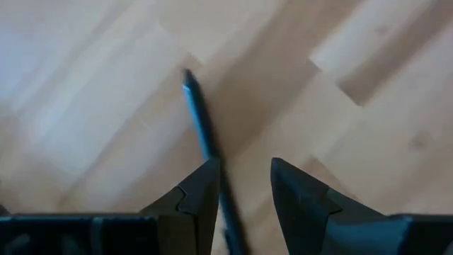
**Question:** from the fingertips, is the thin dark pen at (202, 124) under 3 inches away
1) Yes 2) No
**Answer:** 1)

